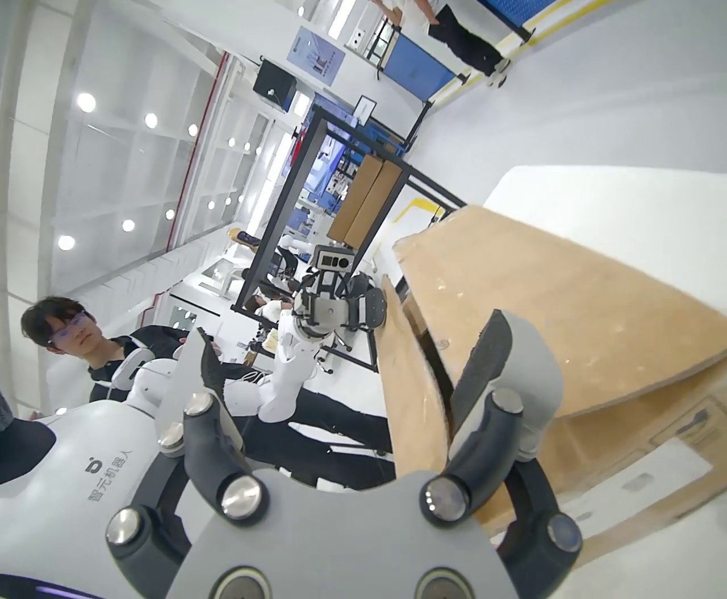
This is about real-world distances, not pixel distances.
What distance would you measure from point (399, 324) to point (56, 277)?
4.627 m

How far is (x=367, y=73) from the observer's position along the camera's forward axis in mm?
3223

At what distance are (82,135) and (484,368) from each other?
4.693 m

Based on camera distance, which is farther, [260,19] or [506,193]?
[260,19]

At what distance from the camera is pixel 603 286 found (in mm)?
166

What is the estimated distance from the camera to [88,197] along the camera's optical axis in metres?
3.235

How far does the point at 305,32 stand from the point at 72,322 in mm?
3865

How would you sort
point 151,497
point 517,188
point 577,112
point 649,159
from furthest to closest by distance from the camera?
1. point 577,112
2. point 649,159
3. point 517,188
4. point 151,497

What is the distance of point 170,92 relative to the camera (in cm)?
380.3

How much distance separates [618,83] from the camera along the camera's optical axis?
1119 mm

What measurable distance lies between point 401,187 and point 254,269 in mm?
578

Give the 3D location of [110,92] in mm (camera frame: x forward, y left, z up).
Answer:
(3030, 3031, 2445)

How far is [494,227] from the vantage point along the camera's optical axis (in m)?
0.296

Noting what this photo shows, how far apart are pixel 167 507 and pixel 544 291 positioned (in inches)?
9.24

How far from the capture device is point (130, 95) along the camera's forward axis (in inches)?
129.26

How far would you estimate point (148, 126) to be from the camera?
3.696m

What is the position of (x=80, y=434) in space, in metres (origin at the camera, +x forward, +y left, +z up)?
(0.370, 0.408, -0.205)

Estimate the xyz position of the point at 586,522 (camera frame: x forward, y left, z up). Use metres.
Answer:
(0.165, -0.147, -0.149)

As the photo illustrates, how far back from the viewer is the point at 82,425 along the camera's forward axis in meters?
0.384

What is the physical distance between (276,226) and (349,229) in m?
0.259

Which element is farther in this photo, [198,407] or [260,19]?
[260,19]

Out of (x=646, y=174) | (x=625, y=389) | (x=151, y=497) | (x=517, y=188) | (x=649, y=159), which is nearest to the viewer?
(x=151, y=497)
